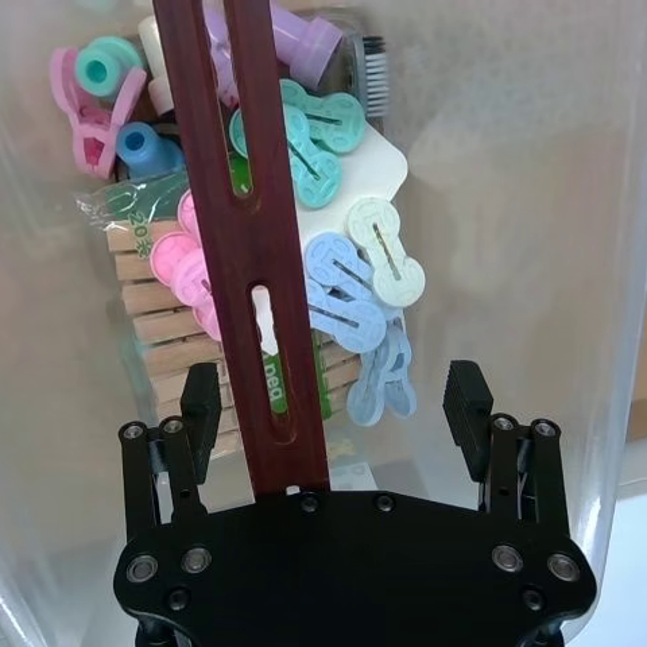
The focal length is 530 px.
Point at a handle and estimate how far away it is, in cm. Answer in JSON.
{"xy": [233, 202], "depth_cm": 10.7}
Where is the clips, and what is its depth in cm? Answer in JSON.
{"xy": [340, 283], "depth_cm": 24.6}
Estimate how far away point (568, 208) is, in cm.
28.0
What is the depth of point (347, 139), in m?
0.23
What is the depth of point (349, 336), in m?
0.24
